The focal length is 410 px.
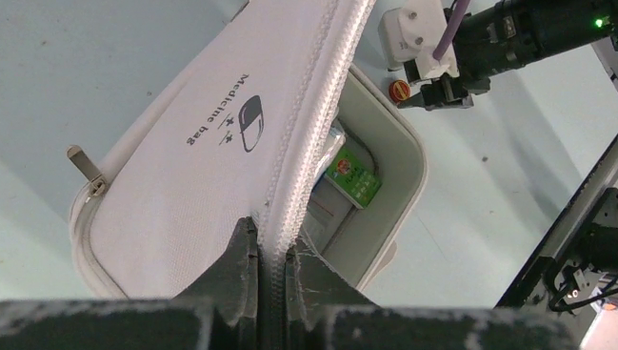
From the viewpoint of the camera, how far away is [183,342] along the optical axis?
0.105ft

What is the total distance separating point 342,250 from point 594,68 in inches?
20.95

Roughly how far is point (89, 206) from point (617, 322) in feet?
2.425

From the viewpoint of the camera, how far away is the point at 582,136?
2.086 feet

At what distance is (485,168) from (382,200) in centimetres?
20.2

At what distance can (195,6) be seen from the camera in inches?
15.41

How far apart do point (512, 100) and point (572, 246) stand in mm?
220

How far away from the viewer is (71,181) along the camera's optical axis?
1.094 feet

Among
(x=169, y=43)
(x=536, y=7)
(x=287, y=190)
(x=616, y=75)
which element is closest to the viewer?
(x=287, y=190)

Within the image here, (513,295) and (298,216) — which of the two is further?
(513,295)

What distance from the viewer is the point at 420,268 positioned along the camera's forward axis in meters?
0.489

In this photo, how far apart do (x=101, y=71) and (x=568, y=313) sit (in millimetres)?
653

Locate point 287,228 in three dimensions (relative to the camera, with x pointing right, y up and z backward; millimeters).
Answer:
(-6, -14, -111)

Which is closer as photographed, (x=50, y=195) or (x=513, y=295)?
(x=50, y=195)

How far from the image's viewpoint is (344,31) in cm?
11.1

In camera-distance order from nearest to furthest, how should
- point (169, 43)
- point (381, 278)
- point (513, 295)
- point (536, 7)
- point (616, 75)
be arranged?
point (536, 7)
point (169, 43)
point (381, 278)
point (513, 295)
point (616, 75)

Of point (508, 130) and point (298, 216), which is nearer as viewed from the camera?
point (298, 216)

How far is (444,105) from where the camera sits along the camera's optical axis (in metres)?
0.373

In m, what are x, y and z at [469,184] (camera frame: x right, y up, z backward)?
(0.202, -0.012, -0.532)

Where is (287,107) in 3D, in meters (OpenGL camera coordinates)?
(-0.007, 0.020, -0.123)

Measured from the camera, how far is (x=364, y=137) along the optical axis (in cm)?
42.8

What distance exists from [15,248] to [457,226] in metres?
0.467

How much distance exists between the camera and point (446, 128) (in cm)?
51.9
